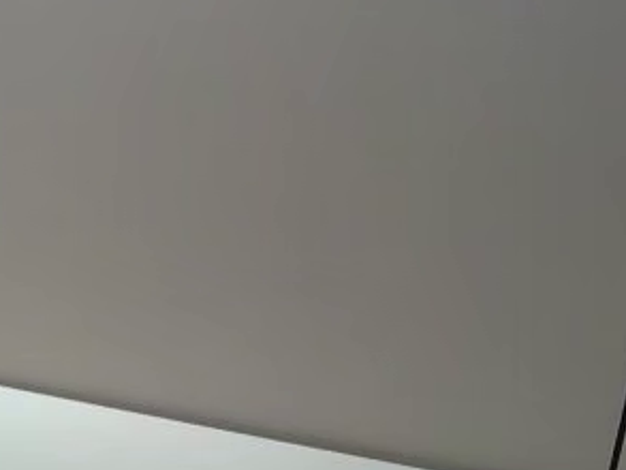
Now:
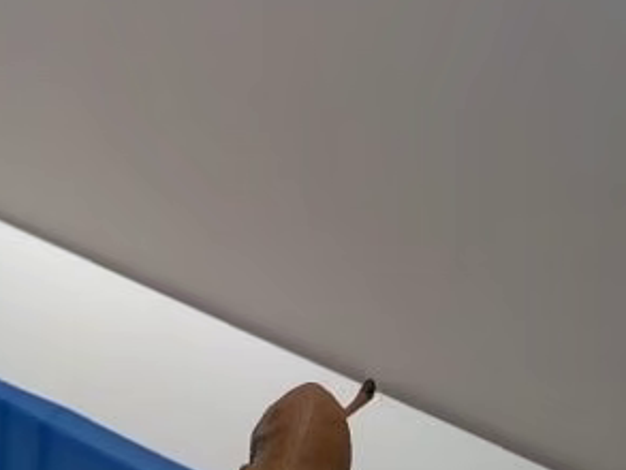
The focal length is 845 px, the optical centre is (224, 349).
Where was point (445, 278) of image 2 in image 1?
[306, 326]
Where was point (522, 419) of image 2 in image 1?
[402, 434]
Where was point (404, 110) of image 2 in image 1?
[237, 192]
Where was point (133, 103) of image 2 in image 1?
[6, 235]
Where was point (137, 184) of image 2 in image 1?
[24, 306]
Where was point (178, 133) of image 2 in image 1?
[51, 253]
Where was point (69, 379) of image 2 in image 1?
out of view
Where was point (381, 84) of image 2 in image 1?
[212, 175]
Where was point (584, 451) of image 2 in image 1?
[461, 449]
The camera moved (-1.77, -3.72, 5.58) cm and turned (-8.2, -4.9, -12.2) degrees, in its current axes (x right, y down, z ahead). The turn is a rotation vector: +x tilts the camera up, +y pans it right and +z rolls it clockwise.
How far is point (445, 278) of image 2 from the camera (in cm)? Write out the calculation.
Match in image 1: (306, 326)
Lens distortion: small
Corrected for the turn = (306, 326) rotated by (8.2, 4.9, 12.2) degrees = (397, 230)
Disparity in x = 397 - 445 = -48 px
Pixels from centre = 397 - 224 = 173 px
Depth = (focal length · move right - pixels from centre · move ahead) / disparity = (845 · (-1.77) - 173 · 5.58) / (-48) = (-1495.65 - 965.34) / (-48) = -2460.99 / (-48) = 51.3 cm
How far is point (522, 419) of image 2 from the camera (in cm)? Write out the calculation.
Match in image 1: (402, 434)
Lens distortion: small
Corrected for the turn = (402, 434) rotated by (8.2, 4.9, 12.2) degrees = (467, 358)
Disparity in y = 358 - 419 = -61 px
Pixels from centre = 358 - 349 = 9 px
Depth = (focal length · move down - pixels from centre · move ahead) / disparity = (845 · (-3.72) - 9 · 5.58) / (-61) = (-3143.4 - 50.22) / (-61) = -3193.62 / (-61) = 52.4 cm
